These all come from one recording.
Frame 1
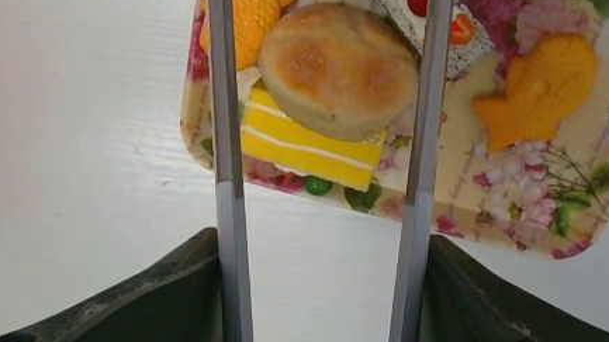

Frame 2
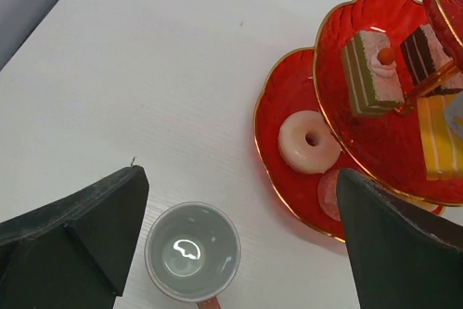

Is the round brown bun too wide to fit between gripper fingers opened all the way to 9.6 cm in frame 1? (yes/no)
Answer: no
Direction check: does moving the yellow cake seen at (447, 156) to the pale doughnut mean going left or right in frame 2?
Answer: left
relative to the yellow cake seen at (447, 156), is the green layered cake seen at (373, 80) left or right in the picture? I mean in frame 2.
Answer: left
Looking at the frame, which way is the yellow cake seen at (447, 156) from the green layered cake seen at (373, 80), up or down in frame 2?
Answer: down
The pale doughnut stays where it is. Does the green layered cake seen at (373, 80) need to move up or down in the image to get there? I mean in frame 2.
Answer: down
